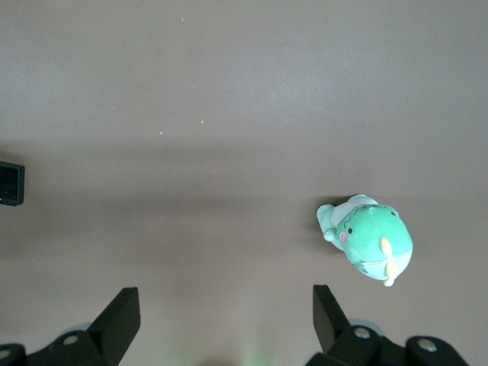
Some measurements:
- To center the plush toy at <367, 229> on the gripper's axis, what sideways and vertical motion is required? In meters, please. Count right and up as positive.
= (0.187, -0.034)
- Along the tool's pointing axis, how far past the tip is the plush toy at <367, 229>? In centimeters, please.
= 25.4
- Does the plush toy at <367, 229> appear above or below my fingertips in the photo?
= above
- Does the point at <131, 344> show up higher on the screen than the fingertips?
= no
